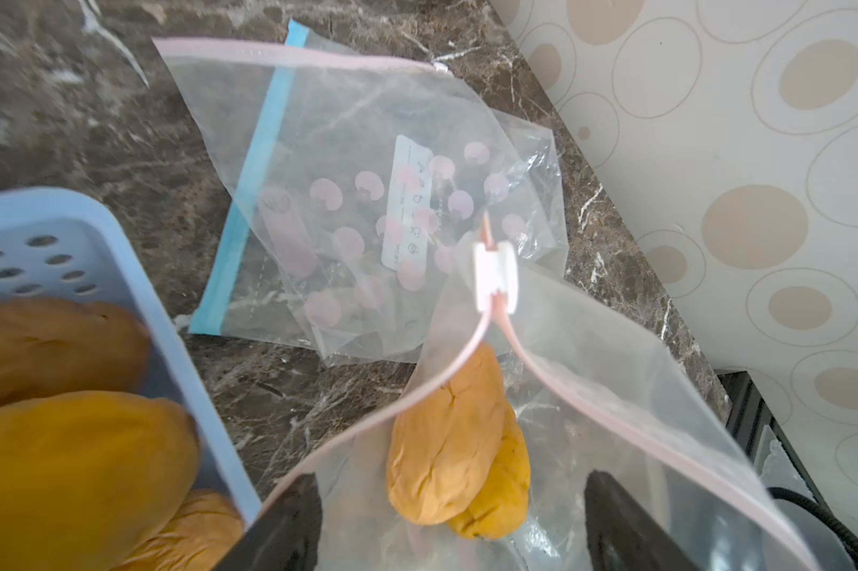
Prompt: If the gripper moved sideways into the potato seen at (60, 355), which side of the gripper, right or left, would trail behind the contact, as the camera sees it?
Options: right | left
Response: right

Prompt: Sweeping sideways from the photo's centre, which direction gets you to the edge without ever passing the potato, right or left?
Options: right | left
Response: right

